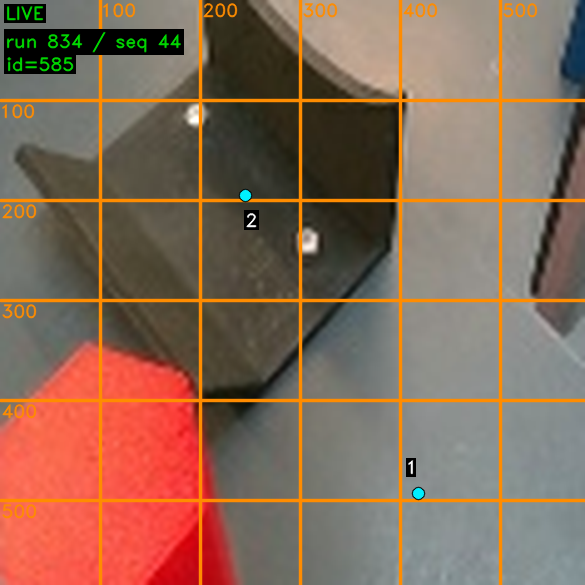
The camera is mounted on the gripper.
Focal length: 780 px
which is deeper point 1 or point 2 Point 2
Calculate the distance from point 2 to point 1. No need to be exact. 12 cm
